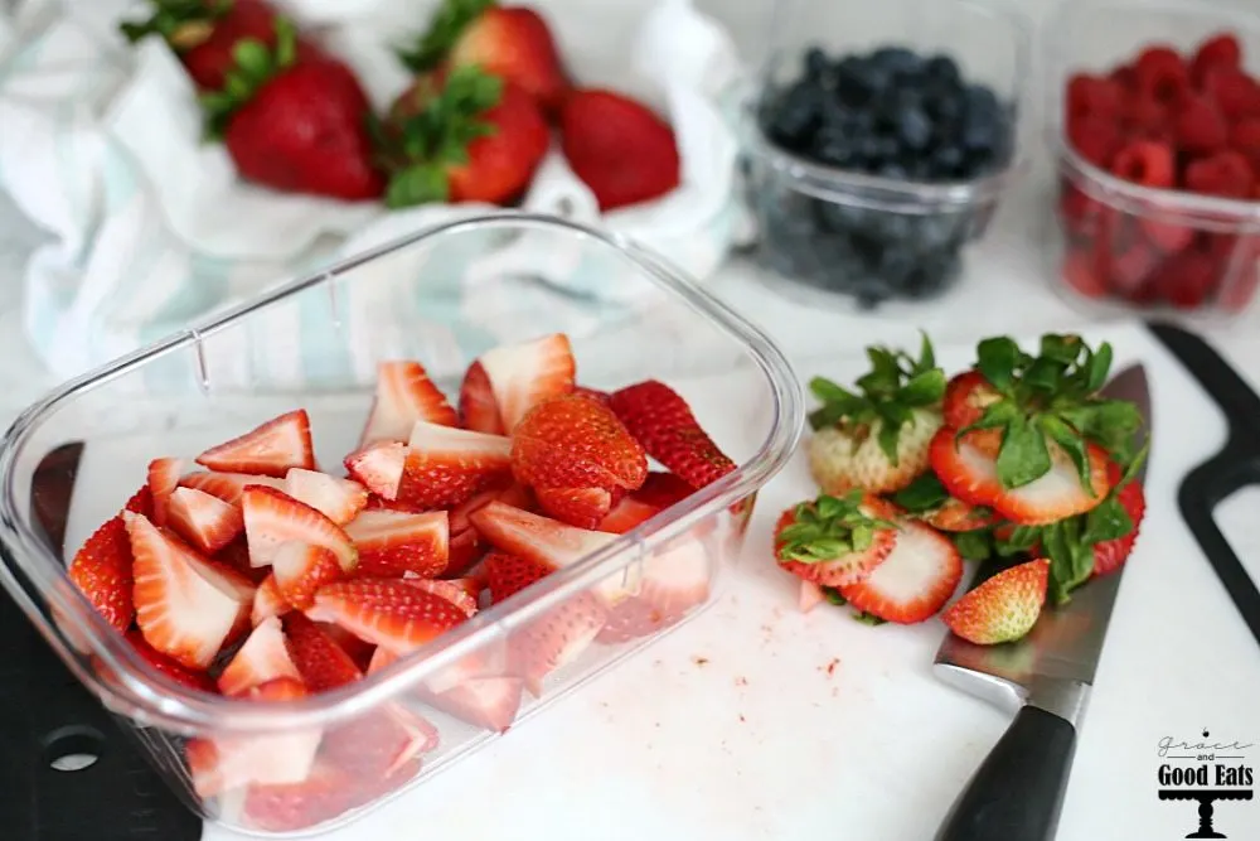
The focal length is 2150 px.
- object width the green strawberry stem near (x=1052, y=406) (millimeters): 40
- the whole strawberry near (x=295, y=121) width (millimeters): 40
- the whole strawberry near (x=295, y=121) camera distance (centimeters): 55
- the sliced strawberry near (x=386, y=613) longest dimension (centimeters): 3
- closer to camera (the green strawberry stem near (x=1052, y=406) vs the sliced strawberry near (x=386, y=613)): sliced strawberry
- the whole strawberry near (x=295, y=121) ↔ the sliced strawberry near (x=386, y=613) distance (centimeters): 19
